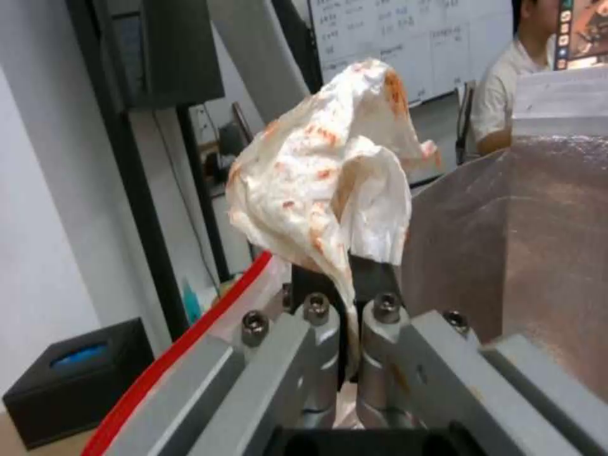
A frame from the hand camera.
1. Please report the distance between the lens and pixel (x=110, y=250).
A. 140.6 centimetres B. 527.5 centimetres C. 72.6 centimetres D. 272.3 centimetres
C
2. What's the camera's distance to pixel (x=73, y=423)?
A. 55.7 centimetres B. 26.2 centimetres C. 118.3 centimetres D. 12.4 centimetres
A
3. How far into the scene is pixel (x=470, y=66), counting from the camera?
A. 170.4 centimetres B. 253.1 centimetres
B
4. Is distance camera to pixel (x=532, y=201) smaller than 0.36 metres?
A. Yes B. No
A
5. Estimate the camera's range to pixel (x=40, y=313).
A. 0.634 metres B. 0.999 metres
A
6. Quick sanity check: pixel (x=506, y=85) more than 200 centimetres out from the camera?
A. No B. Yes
A
